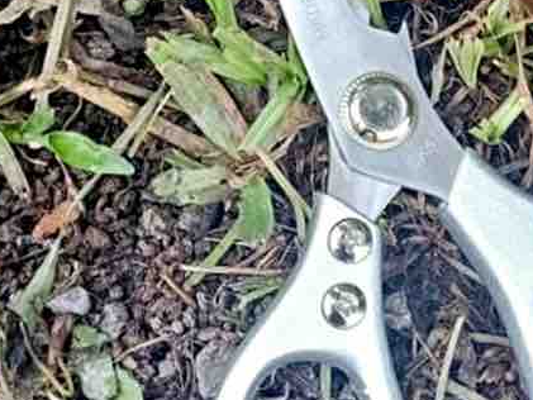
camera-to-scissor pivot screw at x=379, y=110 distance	39.4 centimetres
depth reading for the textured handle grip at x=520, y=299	39.1 centimetres
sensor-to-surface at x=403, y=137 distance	39.4 centimetres
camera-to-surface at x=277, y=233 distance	40.9 centimetres
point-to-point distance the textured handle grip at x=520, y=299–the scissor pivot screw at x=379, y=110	4.2 centimetres
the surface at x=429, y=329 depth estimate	40.9 centimetres
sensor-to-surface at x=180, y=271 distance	40.8 centimetres
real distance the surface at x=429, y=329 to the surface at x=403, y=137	3.9 centimetres
